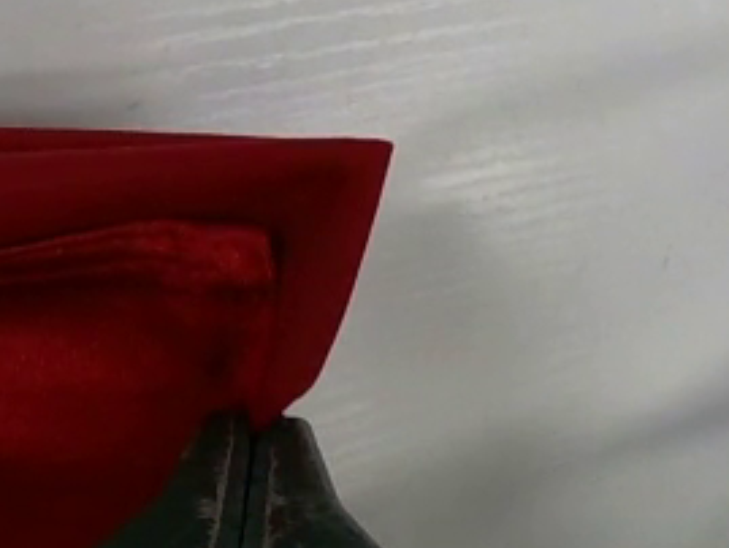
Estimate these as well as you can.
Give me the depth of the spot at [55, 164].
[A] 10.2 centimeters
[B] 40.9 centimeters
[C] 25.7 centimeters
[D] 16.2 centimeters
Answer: D
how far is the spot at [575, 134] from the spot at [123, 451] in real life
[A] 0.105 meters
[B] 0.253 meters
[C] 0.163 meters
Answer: A
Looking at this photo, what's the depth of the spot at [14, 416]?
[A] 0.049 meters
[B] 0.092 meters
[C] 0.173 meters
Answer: C
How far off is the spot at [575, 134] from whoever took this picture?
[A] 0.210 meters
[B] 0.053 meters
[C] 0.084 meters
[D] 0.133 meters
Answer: A
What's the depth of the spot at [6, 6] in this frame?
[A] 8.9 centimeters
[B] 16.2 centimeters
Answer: B
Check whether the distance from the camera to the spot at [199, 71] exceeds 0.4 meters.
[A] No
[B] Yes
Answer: A
